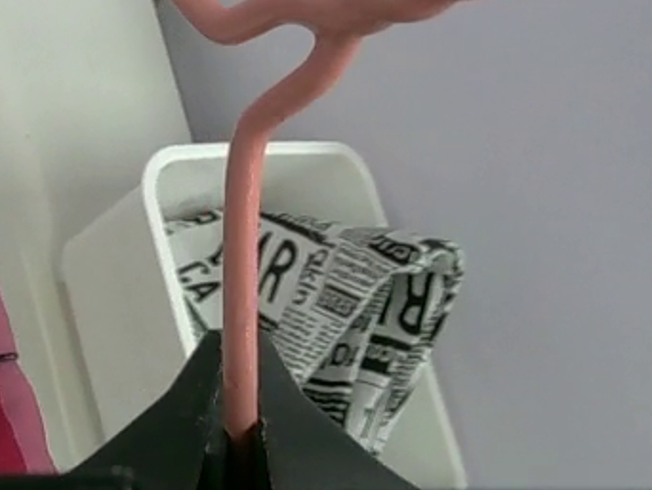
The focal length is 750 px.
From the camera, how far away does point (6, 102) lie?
0.614 meters

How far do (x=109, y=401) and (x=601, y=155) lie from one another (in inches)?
16.81

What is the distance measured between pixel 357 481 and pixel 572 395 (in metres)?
0.600

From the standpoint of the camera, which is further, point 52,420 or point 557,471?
point 557,471

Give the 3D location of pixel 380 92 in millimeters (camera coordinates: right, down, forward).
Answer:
(49, -142, 709)

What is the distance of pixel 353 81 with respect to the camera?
2.370 feet

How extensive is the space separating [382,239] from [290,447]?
19.45 inches

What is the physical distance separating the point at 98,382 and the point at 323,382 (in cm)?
17.7

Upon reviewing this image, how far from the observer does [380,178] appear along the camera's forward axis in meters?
0.719

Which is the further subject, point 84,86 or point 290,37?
point 290,37

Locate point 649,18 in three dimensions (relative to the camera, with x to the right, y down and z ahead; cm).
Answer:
(23.4, -16.6, 57.6)

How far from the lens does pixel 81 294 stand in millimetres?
573

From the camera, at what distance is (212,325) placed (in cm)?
60.9

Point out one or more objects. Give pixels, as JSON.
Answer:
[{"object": "pink wire hanger", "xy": [239, 281]}]

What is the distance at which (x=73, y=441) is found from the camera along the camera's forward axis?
571 millimetres

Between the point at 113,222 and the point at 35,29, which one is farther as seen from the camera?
the point at 35,29

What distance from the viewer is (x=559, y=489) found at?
65.0cm

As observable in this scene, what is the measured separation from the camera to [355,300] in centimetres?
56.6
